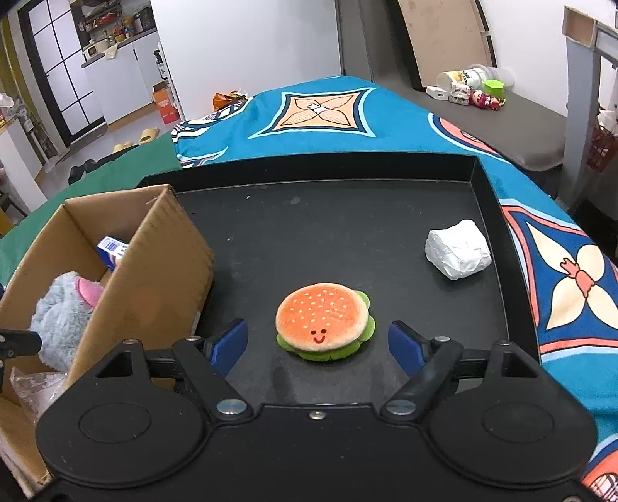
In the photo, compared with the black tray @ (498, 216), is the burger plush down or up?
Down

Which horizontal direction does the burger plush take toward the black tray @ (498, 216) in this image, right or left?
Right

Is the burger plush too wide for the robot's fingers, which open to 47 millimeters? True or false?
True

